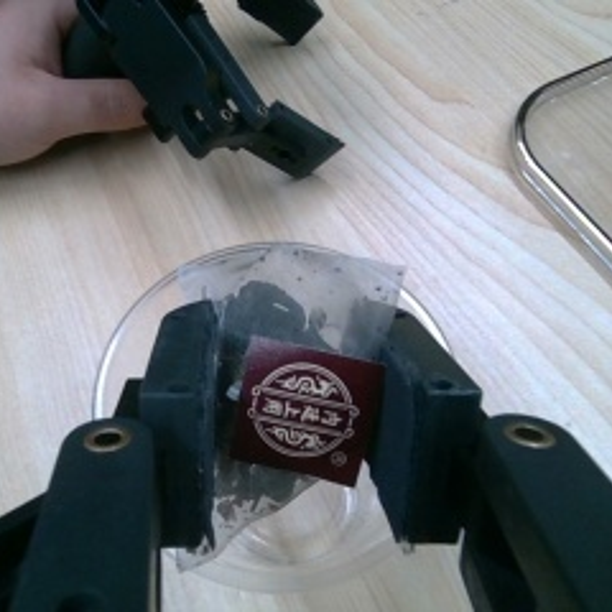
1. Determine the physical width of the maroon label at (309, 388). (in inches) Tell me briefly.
That'd be about 0.8 in.
